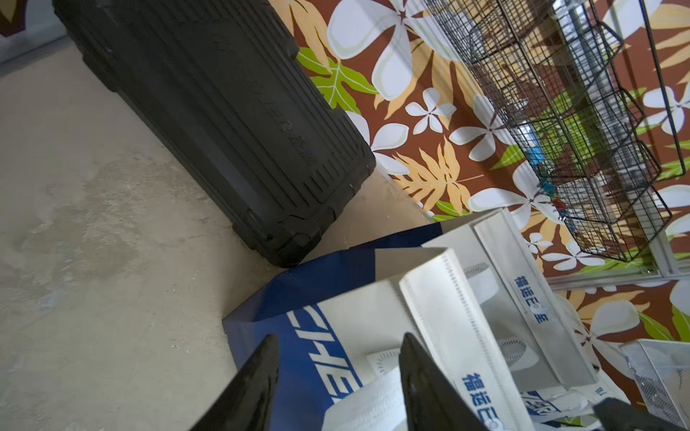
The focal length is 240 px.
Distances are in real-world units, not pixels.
Now find how far point x=269, y=364 is from point x=146, y=197. approximately 0.285m
From point x=386, y=276, how far is point x=182, y=225? approximately 0.269m
depth check: point x=414, y=416 vs point x=113, y=343, which is farther point x=113, y=343
